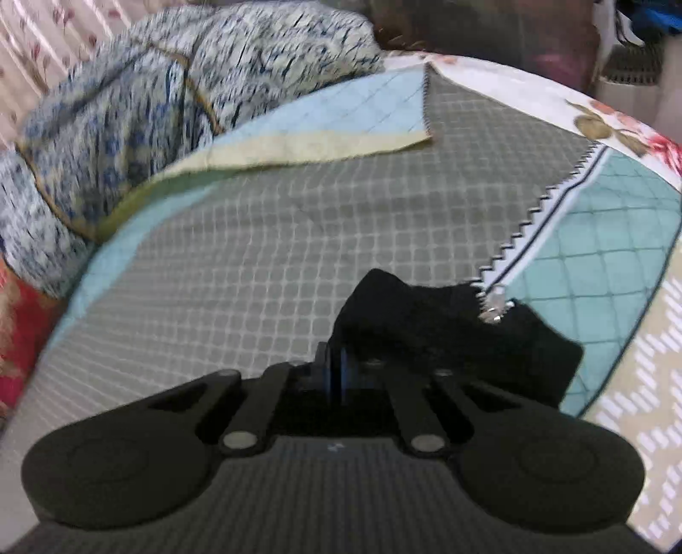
Is the point at (472,143) or the point at (238,120) the nearer one?
The point at (472,143).
Verify: the point at (121,350) has smaller depth from the camera than the point at (466,239).
No.
Distance, the point at (238,120) to the point at (466,239)? In cm, please. Roughly is fine. Say it as you would aloud.
Twenty-four centimetres.
Depth order question: does the point at (128,333) come after the point at (320,310) going away from the camera?
Yes.
Is the point at (252,318) nearer than 11 centimetres to the camera or not?
No.
Tell me how far it is between the point at (128,333) and the point at (252,318). In cm, please. Roughly is fine. Say it as you would aloud.
Eleven centimetres.
